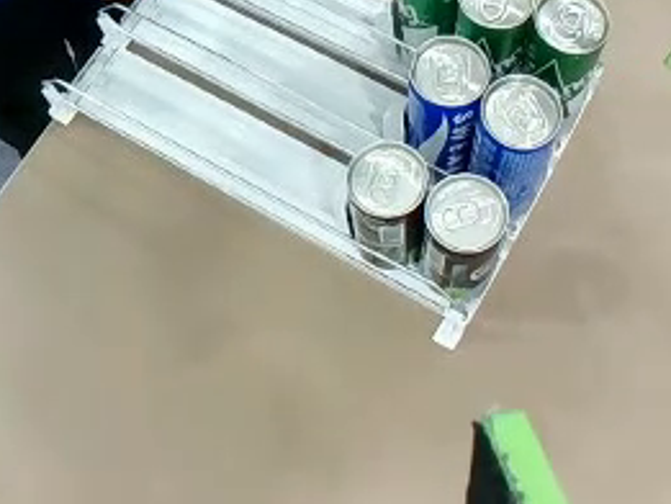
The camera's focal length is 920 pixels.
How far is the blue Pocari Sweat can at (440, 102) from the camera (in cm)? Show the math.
True size: about 4.6 cm
Opposite edges: (410, 95), (480, 112)
Size in the image = sqrt((480 - 410)^2 + (112 - 95)^2) = 72 px
Depth = focal length * true size / size in the image = 920 * 4.6 / 72 = 58.8 cm
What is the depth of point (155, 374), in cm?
66.8
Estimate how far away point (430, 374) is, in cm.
63.7
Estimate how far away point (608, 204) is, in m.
0.665
